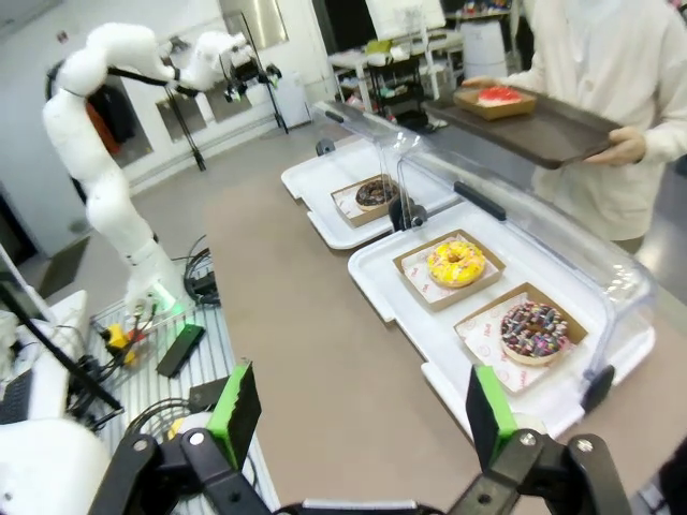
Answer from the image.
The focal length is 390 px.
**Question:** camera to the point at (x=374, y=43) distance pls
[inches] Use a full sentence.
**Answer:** The camera sees the point at (x=374, y=43) at a depth of 114.8in.

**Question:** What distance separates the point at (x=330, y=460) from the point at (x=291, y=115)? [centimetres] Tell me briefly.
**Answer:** Straight-line distance, the point at (x=330, y=460) to the point at (x=291, y=115): 418.9cm.

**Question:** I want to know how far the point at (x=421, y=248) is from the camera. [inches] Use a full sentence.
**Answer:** Relative to the camera, the point at (x=421, y=248) sits at a depth of 26.1in.

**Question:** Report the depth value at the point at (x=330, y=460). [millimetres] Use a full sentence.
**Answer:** The depth of the point at (x=330, y=460) is 447mm.

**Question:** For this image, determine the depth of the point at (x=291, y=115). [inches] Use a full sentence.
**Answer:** The distance from the camera to the point at (x=291, y=115) is 162.2in.

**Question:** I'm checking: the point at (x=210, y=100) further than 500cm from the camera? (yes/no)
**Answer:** no

